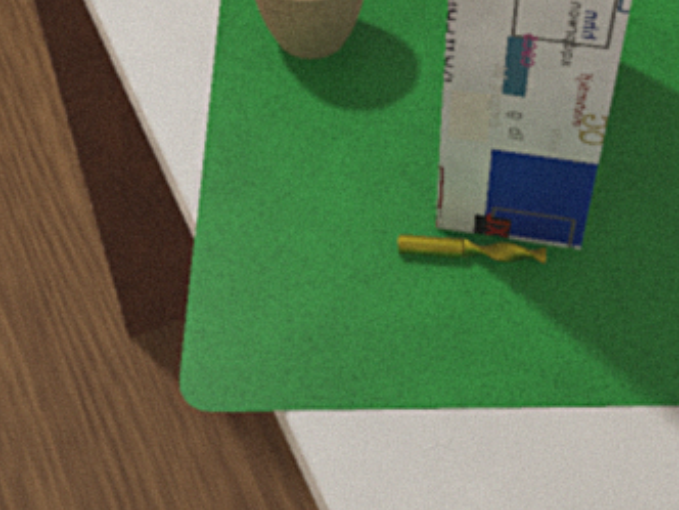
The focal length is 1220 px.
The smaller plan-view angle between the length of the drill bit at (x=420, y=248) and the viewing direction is 81°.
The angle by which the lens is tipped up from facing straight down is 37°.
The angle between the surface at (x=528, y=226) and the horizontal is 90°.
